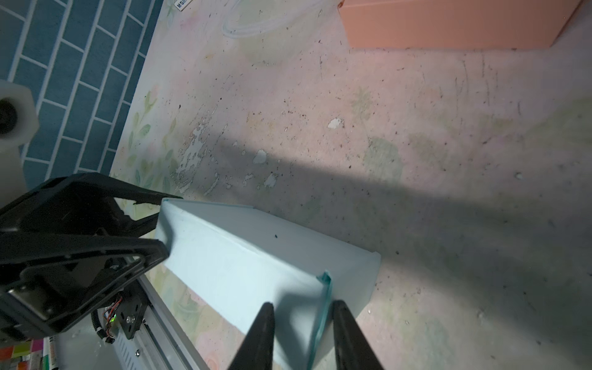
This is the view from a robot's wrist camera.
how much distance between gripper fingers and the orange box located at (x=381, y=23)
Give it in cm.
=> Roughly 21.4 cm.
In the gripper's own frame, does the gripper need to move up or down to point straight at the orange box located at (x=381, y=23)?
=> Up.
